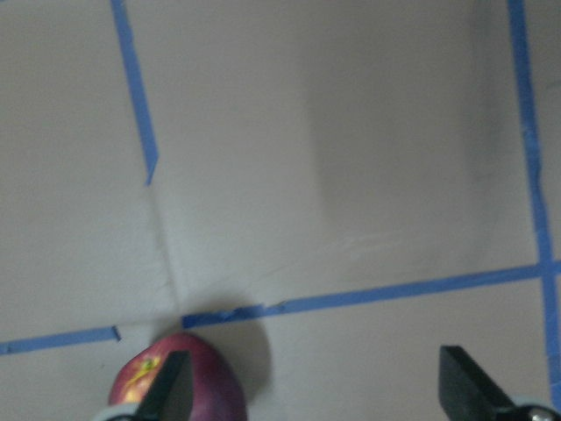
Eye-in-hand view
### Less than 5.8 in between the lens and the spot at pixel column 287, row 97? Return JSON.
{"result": false}

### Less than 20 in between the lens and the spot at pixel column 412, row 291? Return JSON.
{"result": true}

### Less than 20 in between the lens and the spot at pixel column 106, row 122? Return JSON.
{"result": true}

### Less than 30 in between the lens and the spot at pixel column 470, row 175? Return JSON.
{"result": true}

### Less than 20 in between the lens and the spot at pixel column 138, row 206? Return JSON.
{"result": true}

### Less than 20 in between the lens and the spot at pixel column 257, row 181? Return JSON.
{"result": true}

